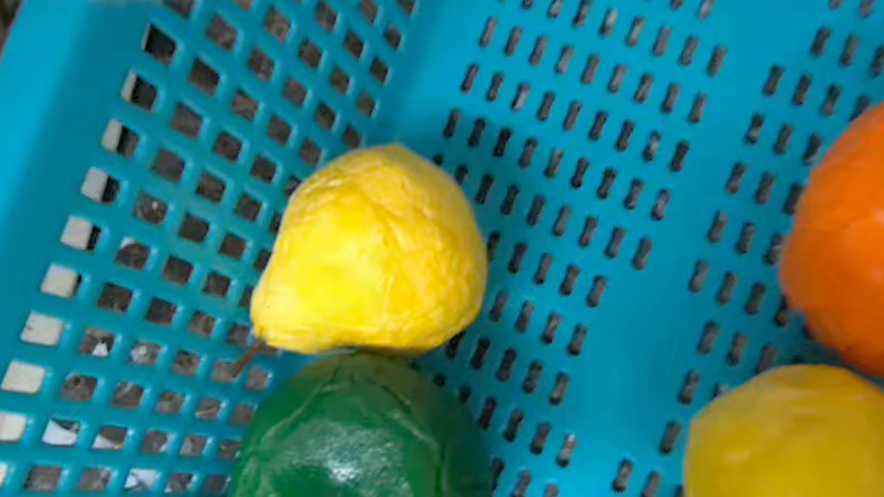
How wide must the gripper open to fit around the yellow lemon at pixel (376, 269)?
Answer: 0.055 meters
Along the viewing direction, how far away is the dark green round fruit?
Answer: 0.182 meters
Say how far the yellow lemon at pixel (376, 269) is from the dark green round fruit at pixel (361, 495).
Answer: 0.053 meters
